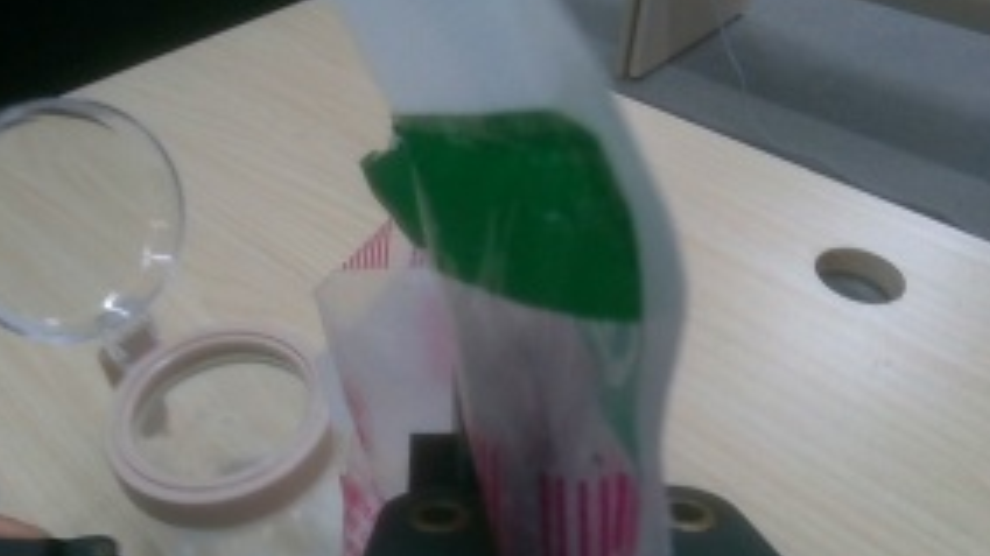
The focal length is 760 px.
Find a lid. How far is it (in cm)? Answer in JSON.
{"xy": [61, 215], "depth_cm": 25.3}
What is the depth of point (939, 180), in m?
1.425
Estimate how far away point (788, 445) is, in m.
0.353
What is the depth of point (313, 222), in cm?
47.1
